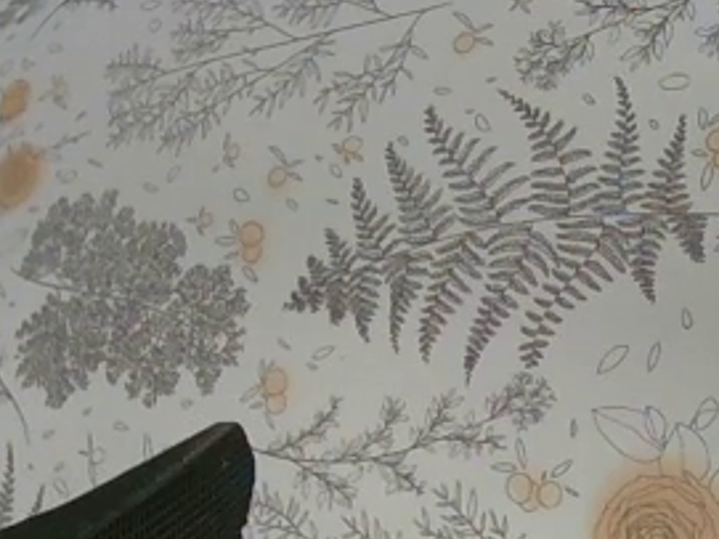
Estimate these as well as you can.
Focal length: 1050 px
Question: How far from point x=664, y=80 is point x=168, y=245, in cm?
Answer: 21 cm

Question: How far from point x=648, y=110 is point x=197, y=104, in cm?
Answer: 19 cm

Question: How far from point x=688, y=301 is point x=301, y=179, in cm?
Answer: 16 cm

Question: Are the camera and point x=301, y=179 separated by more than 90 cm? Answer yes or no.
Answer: no

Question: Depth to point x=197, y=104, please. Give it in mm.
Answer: 444 mm

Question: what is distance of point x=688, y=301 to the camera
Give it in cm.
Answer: 30 cm

